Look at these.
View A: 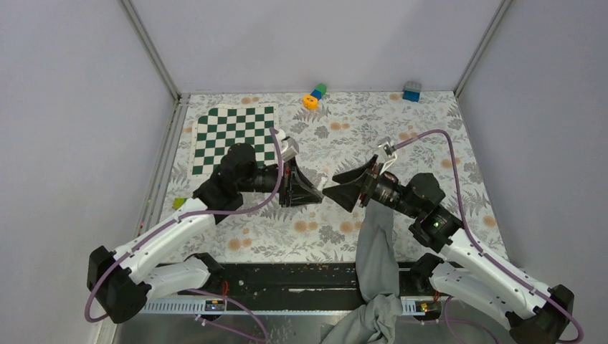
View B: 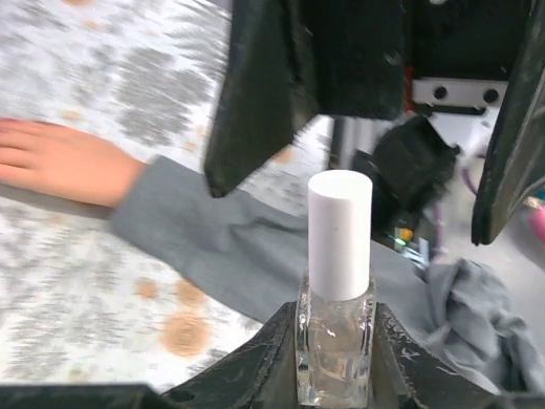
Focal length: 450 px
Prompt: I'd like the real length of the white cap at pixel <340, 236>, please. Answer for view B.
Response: About 3.2 cm

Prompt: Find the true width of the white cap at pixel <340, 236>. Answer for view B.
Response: About 1.5 cm

